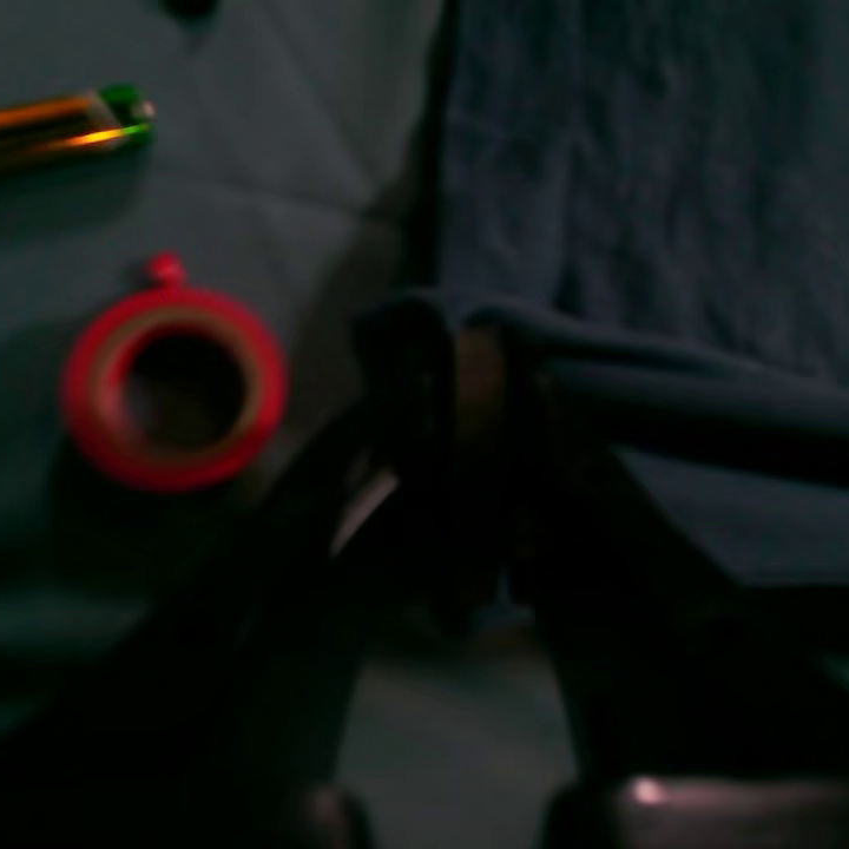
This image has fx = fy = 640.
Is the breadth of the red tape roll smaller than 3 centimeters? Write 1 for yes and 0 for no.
0

